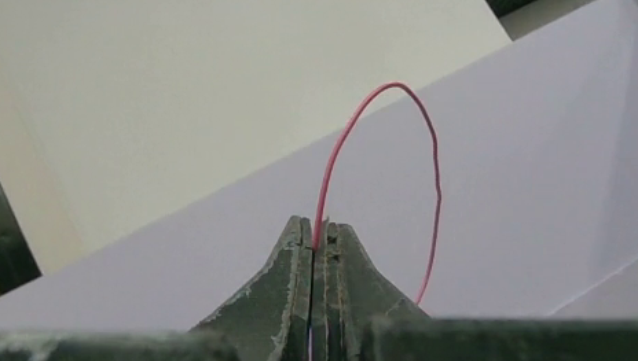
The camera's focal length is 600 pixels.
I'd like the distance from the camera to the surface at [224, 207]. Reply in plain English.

The camera sees the surface at [224, 207] at a depth of 76.3 centimeters.

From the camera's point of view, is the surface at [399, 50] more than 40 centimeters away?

yes

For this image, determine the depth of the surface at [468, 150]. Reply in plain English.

The z-distance from the camera to the surface at [468, 150] is 82.9 centimeters.

